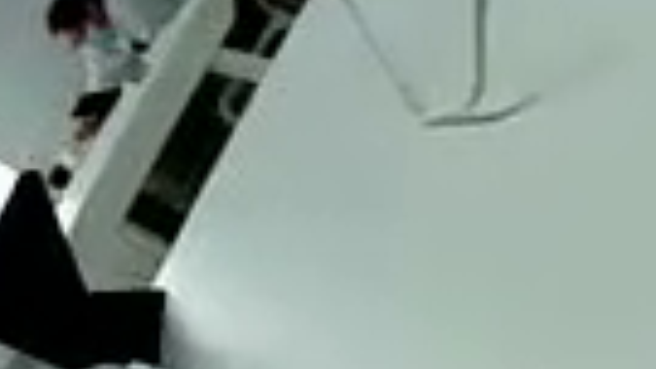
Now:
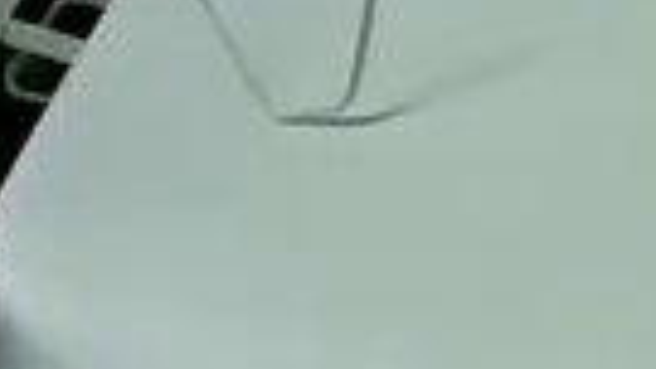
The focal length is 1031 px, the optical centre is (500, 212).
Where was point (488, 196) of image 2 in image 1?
[594, 178]
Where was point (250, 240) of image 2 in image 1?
[392, 239]
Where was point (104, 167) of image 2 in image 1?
[279, 180]
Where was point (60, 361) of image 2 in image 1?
[221, 364]
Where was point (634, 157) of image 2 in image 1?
out of view
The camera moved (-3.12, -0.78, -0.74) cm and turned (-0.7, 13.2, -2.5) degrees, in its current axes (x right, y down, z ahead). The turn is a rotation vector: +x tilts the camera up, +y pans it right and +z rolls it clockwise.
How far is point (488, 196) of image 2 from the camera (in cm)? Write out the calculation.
Match in image 1: (594, 178)
Lens distortion: small
With the camera's turn undone = (594, 178) rotated by (0.7, -13.2, 2.5) degrees = (357, 164)
Parallax in x = 357 - 488 = -131 px
Pixels from centre = 357 - 500 = -143 px
Depth = (focal length * move right - pixels from centre * move ahead) / parallax = (1031 * (-3.12) - (-143) * (-0.74)) / (-131) = (-3216.72 - 105.82) / (-131) = -3322.54 / (-131) = 25.4 cm
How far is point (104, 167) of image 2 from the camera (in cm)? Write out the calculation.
Match in image 1: (279, 180)
Lens distortion: too large to triangulate
Estimated depth: about 50.0 cm
